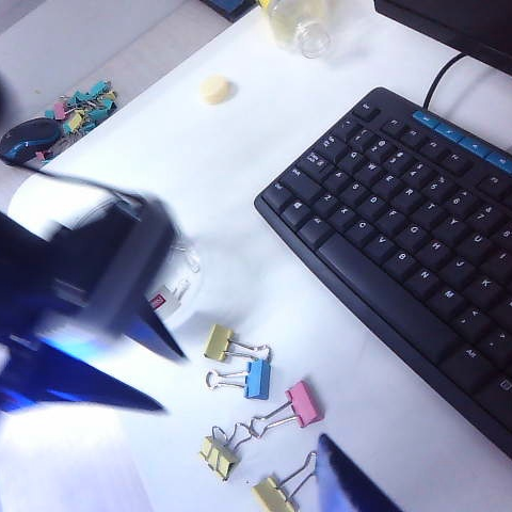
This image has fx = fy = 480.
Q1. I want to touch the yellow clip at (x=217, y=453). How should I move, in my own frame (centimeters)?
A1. right: 2.5cm / down: 20.7cm / forward: 14.9cm

